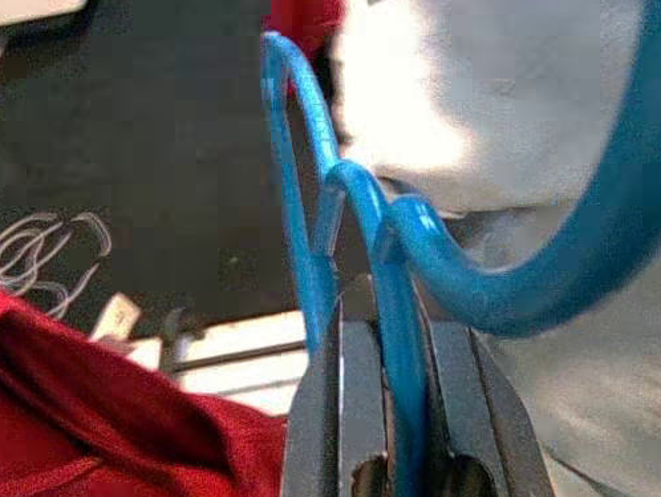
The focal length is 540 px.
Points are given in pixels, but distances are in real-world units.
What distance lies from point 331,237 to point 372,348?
6.1 cm

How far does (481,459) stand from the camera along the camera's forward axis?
0.065m

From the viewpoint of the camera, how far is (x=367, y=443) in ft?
0.217

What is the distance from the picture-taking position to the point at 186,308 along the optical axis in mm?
1002

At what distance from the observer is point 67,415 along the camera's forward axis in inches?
10.70

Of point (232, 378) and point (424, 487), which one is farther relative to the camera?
point (232, 378)

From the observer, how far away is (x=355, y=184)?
0.092 meters

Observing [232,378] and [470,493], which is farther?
[232,378]

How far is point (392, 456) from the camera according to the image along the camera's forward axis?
7.1cm

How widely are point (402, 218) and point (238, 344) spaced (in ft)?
2.958

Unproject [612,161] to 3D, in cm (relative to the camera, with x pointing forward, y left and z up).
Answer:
(4.9, -2.6, 0.8)

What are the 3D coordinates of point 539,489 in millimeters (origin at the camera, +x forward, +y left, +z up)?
(64, -25, -29)

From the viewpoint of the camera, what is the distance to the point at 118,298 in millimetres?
1033

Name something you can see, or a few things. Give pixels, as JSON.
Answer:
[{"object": "blue wire hanger", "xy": [520, 291]}]

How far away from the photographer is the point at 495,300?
0.056 m

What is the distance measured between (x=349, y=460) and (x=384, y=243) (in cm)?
2.9

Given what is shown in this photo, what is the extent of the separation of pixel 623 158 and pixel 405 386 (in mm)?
41

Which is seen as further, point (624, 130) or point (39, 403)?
point (39, 403)
